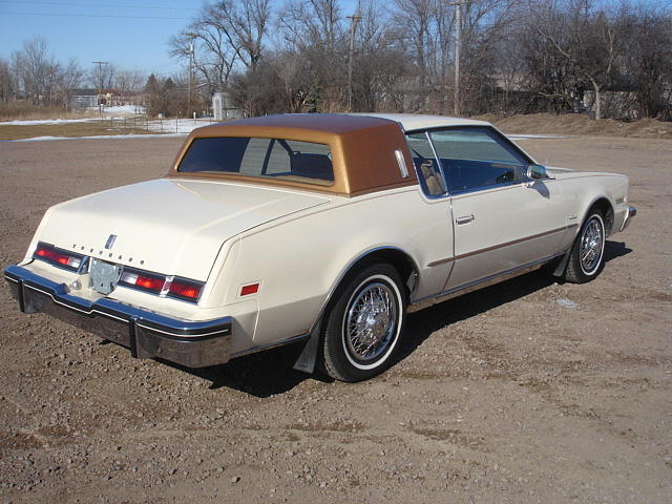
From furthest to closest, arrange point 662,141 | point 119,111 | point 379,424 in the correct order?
1. point 119,111
2. point 662,141
3. point 379,424

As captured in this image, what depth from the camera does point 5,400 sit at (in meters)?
3.87

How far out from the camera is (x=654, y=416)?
380cm

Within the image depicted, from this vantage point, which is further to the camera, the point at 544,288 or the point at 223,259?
the point at 544,288

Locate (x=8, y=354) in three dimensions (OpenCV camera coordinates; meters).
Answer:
(-2.12, 0.66, 4.52)

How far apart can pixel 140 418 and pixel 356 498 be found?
1.35 meters

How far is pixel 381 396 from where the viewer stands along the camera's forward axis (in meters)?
4.03

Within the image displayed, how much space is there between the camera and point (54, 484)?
307 centimetres

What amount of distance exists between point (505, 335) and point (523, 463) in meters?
1.82

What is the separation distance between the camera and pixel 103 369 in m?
4.34

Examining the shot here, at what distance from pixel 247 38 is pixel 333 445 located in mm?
68468

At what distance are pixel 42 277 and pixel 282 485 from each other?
6.51 feet

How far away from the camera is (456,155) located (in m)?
5.80

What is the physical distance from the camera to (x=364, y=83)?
48.4 m

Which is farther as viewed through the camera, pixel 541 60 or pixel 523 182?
pixel 541 60

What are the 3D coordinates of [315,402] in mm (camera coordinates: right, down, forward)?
(-116, 852, 3943)

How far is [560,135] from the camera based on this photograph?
3272cm

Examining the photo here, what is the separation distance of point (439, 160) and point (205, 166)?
65.5 inches

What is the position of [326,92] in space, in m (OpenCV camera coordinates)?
(-0.71, -11.25, 49.34)

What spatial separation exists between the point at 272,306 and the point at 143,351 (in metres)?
0.69

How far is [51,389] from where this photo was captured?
4.04 metres

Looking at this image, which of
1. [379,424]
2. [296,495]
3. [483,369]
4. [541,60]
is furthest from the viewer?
[541,60]
